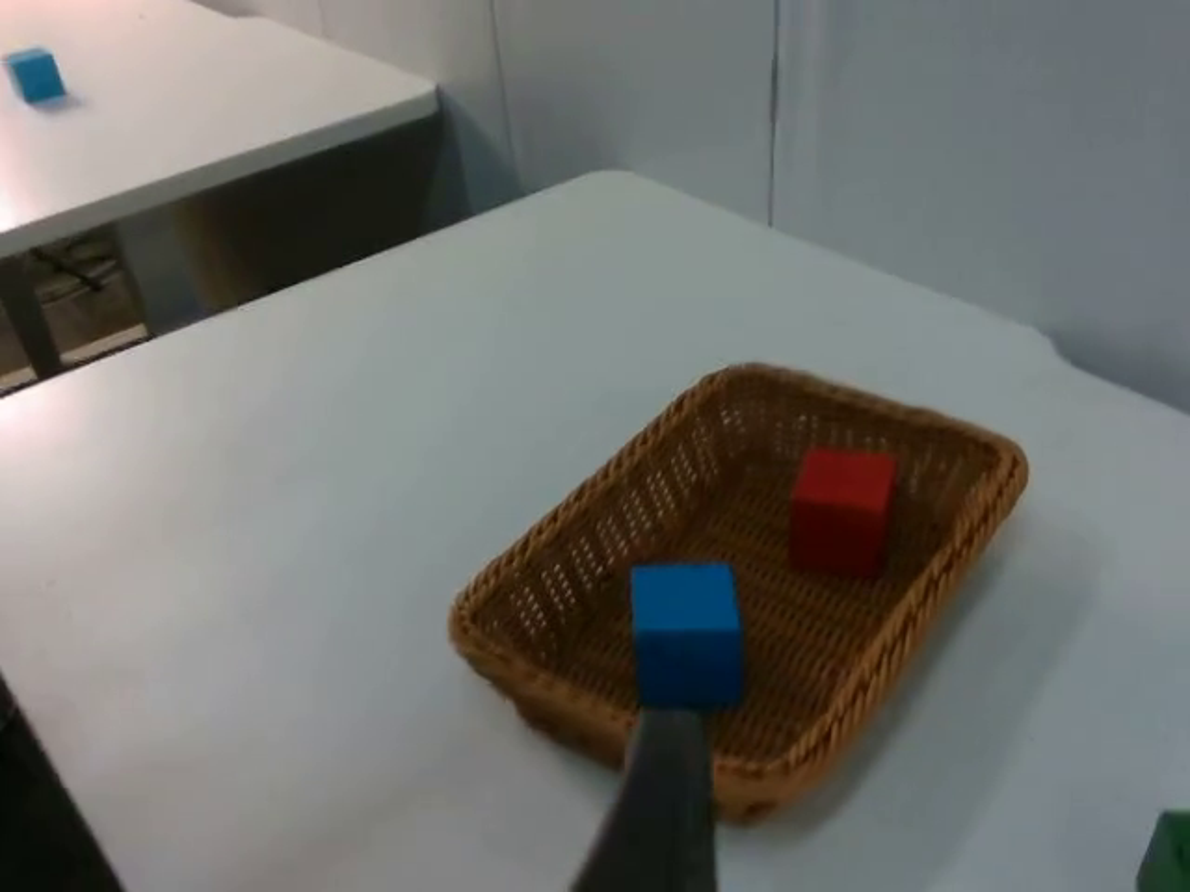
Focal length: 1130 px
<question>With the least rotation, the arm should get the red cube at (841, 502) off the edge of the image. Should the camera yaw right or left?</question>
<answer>left</answer>
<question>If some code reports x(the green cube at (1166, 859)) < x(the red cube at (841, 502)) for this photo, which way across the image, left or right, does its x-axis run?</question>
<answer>left</answer>
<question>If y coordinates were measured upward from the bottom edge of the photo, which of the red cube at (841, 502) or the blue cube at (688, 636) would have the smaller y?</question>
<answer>the blue cube</answer>
